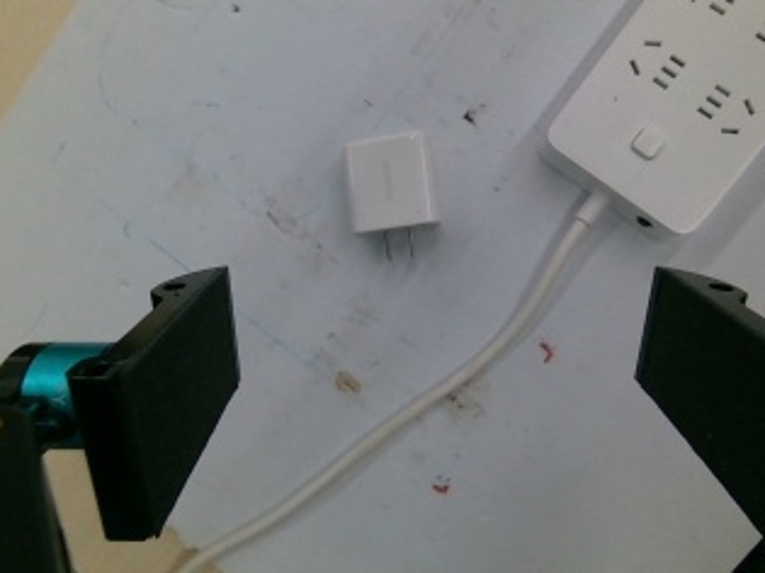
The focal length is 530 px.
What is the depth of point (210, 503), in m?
0.318
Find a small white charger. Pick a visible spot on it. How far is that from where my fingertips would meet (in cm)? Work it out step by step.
Where the fingertips would meet: at (436, 326), depth ≈ 11.4 cm
Small white charger: at (394, 183), depth ≈ 27.5 cm
Forward = object depth - fingertip depth = 27.5 - 11.4 = 16.1 cm
Right of the fingertips ≈ -0.8 cm
Down from the fingertips ≈ -6.4 cm
Straight-line distance = √(forward² + right² + down²) = √(16.1² + (-0.8)² + (-6.4)²) = 17.3 cm
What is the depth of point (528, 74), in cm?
29.0
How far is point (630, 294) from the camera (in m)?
0.283
